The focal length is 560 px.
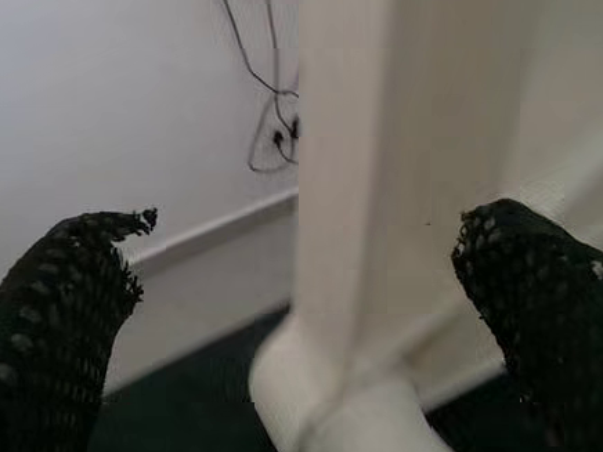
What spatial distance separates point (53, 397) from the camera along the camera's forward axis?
6.7 cm

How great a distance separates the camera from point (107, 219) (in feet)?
0.310

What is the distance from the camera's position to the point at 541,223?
9.1 centimetres

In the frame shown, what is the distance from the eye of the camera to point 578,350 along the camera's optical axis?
7.6 centimetres

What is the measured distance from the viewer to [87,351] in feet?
0.254

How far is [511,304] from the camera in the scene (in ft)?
0.289

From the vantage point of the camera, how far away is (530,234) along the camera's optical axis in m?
0.088

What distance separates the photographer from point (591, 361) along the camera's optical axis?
7.4 cm

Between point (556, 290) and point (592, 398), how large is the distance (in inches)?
0.56

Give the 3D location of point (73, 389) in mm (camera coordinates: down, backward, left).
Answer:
(21, -72, 30)

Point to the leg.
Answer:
[365,148]

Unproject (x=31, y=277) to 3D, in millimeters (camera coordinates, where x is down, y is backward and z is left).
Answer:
(7, -73, 36)

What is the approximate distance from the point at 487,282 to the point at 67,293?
6.5 cm
